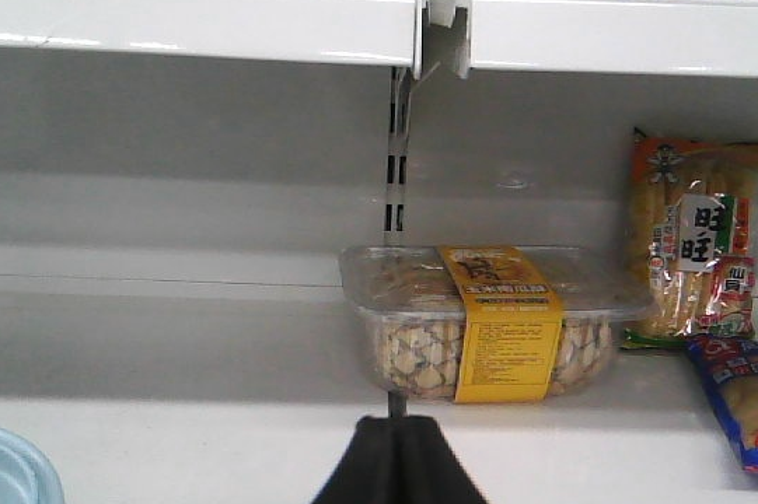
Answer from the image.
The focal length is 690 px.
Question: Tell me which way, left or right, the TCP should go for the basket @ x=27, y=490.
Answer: Left, that's it.

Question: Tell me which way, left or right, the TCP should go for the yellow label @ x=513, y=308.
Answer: Right, that's it.

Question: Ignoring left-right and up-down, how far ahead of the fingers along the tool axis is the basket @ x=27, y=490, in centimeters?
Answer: Around 17.5 centimeters to go.

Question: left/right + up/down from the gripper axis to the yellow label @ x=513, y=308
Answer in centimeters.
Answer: Move the gripper 8.7 centimeters right and 12.1 centimeters down.

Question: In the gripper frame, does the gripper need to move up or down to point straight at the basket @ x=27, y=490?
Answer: In the gripper frame, the vertical direction toward the basket @ x=27, y=490 is down.

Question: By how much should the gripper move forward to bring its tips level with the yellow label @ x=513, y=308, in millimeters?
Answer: The yellow label @ x=513, y=308 is 360 millimeters ahead.

